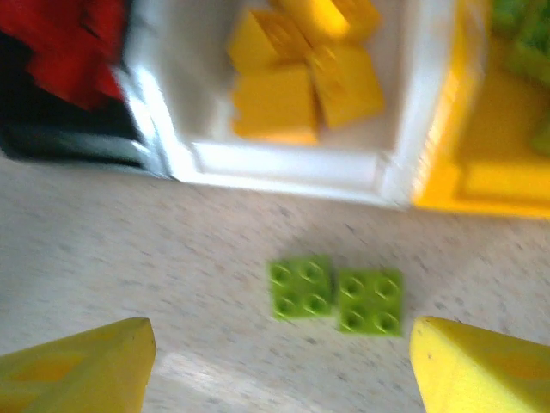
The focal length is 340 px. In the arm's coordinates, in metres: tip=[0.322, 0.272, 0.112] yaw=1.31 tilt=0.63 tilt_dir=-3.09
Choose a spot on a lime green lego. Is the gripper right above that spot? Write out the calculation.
Lime green lego: pixel (369, 292)
Spot straight below the gripper: (314, 299)
Offset right in the picture ≈ 0.027 m
Offset up in the picture ≈ 0.003 m
Picture right, in the arm's axes = (cos(yaw), sin(yaw)) = (cos(1.31), sin(1.31)) = (0.258, 0.966)
Picture up, in the arm's axes = (-sin(yaw), cos(yaw)) = (-0.966, 0.258)
Move = offset right × picture right + offset up × picture up = 0.027 × (0.258, 0.966) + 0.003 × (-0.966, 0.258) = (0.004, 0.027) m
Goal = tip + move = (0.322, 0.272) + (0.004, 0.027) = (0.326, 0.299) m
Distance to move = √(0.004² + 0.027²) = 0.027 m
Lined up (within 0.02 m)? 0.027 ≥ 0.02, so no
